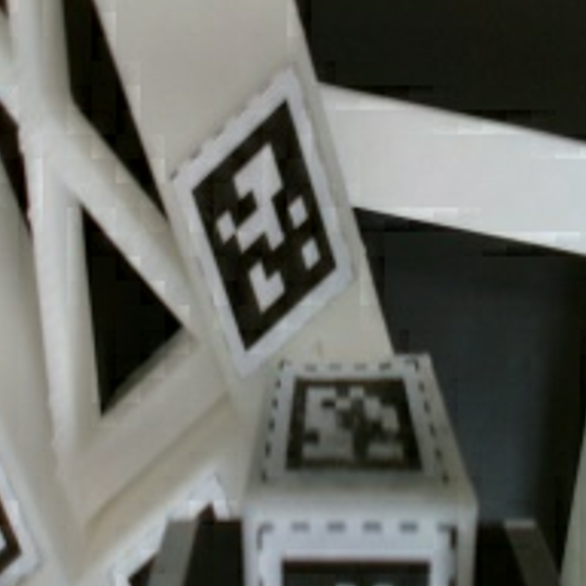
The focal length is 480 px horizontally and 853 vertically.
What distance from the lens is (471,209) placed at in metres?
0.16

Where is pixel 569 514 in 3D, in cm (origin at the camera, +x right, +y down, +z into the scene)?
(12.3, 5.6, 21.0)

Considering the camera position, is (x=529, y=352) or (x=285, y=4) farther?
(x=529, y=352)

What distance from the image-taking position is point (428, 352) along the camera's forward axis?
19.9 centimetres

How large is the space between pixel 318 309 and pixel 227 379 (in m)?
0.02

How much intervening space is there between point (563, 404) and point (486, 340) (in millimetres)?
38

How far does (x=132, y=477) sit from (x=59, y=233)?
0.126 feet

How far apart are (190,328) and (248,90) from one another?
3.7 cm

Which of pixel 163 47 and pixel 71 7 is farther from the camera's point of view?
pixel 71 7

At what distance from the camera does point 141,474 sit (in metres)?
0.12

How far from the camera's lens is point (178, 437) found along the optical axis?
12.2 cm

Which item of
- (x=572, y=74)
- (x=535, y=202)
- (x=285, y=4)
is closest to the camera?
(x=285, y=4)

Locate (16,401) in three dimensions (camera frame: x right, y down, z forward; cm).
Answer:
(-6.6, 1.5, 12.0)

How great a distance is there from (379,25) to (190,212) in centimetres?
10.3

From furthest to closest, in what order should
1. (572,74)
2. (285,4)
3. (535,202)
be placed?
1. (572,74)
2. (535,202)
3. (285,4)

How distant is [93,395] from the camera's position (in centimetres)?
12.9

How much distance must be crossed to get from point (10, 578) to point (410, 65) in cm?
15.5

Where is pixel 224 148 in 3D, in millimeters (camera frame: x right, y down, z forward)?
(-15, -18, 105)

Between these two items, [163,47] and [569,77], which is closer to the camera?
[163,47]

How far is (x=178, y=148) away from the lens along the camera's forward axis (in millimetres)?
106

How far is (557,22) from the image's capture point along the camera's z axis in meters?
0.18

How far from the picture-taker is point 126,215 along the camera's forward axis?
12.1cm

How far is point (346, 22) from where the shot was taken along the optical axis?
7.07 inches
